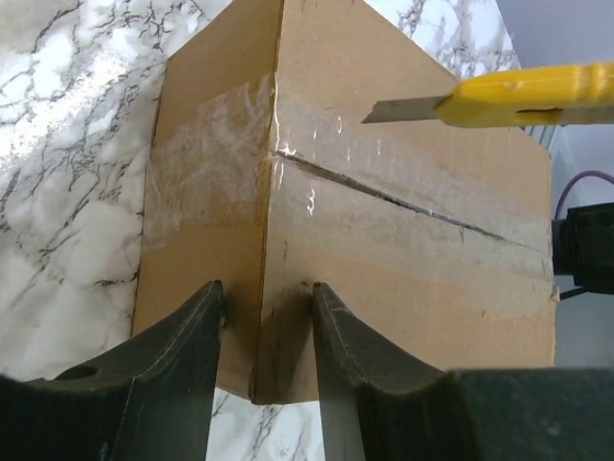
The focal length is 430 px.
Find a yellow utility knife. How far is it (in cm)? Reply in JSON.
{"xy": [592, 94], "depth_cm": 8.5}
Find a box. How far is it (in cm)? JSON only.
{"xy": [275, 194], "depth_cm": 14.3}
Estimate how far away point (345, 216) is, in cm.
16.6
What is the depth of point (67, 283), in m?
0.19
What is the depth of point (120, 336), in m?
0.21
